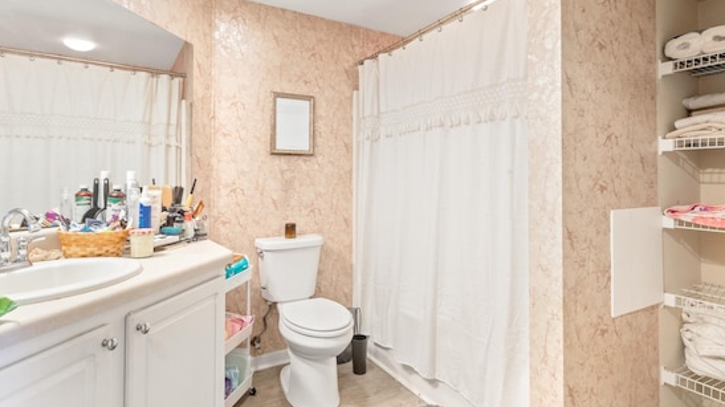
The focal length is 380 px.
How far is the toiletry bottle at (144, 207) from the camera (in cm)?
149.3
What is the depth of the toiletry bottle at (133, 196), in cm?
151.4
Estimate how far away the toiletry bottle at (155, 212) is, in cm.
156.5
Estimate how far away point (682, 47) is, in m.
1.56
